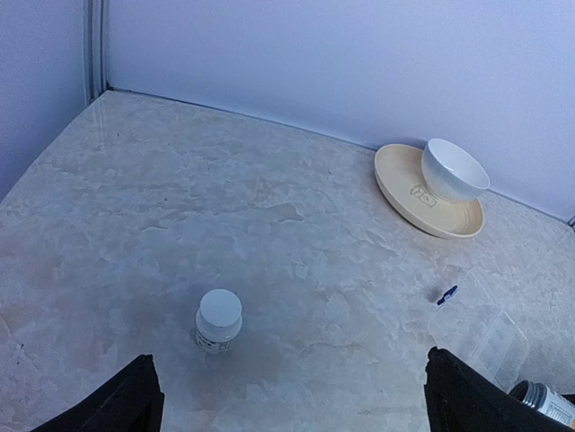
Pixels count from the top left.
Along the approach axis, how far is the box near (482, 331) ahead of the jaws, in inches?
6.2
right of the claw: the box near (482, 331)? Answer yes or no.
Yes.
